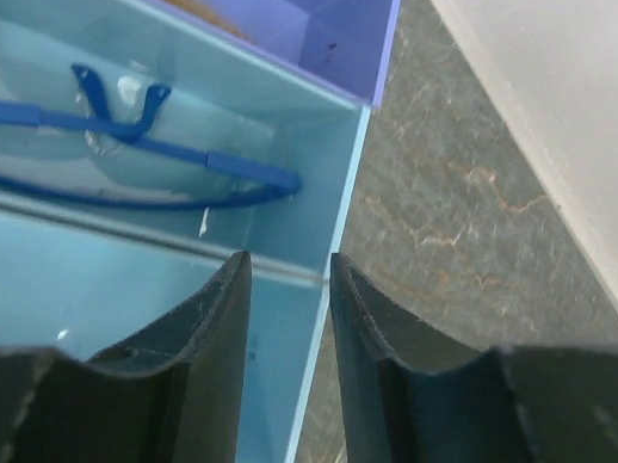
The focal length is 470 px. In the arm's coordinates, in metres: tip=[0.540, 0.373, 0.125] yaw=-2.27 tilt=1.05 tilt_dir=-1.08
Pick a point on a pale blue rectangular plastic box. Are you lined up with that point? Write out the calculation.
Pale blue rectangular plastic box: at (16, 270)
Spot straight below the gripper: (186, 252)
Gap right in the picture ≈ -0.071 m
Gap up in the picture ≈ -0.005 m
Picture right, in the arm's axes = (cos(yaw), sin(yaw)) = (cos(-2.27), sin(-2.27)) = (-0.644, -0.765)
Picture up, in the arm's axes = (-sin(yaw), cos(yaw)) = (0.765, -0.644)
Move = gap right × picture right + gap up × picture up = -0.071 × (-0.644, -0.765) + (-0.005) × (0.765, -0.644) = (0.042, 0.058) m
Target = tip + move = (0.540, 0.373) + (0.042, 0.058) = (0.582, 0.431) m
Length of the move = √(0.042² + 0.058²) = 0.072 m
Lined up (within 0.02 m)? 0.072 ≥ 0.02, so no
